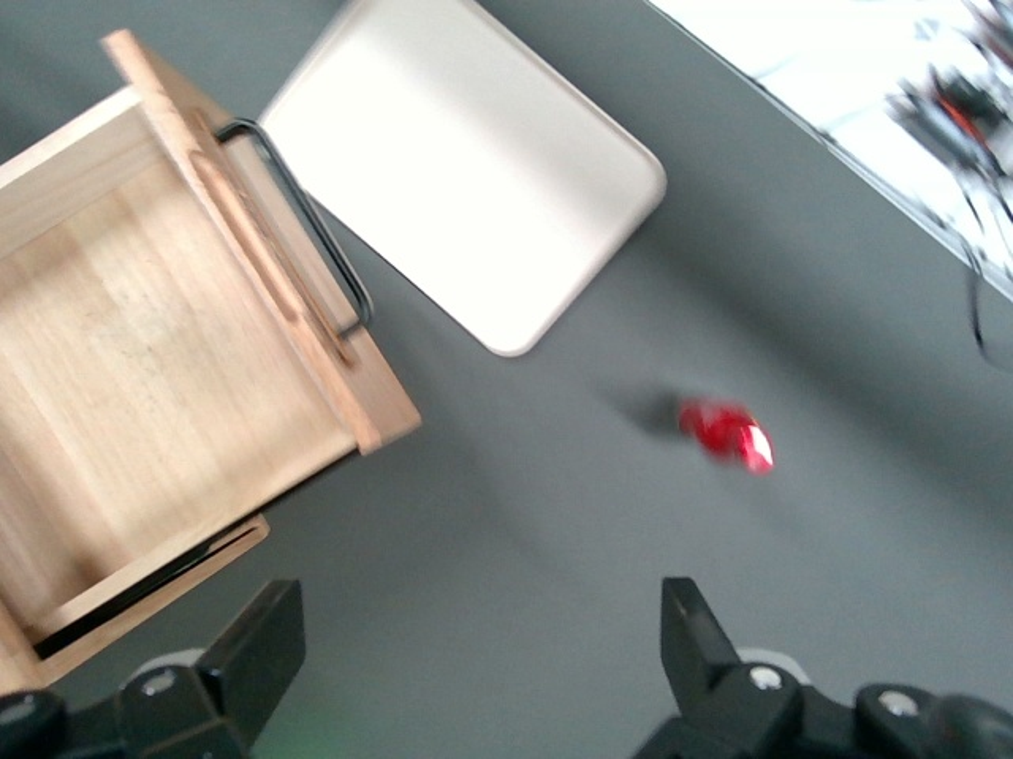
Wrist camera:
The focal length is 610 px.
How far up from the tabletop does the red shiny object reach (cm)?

As it sits, the red shiny object is 14.7 cm tall.

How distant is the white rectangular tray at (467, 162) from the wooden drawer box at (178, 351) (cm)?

From the wooden drawer box at (178, 351) to the white rectangular tray at (467, 162) it is 35.7 cm.

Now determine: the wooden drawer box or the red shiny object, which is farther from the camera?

Checking the wooden drawer box against the red shiny object, the farther from the camera turns out to be the red shiny object.

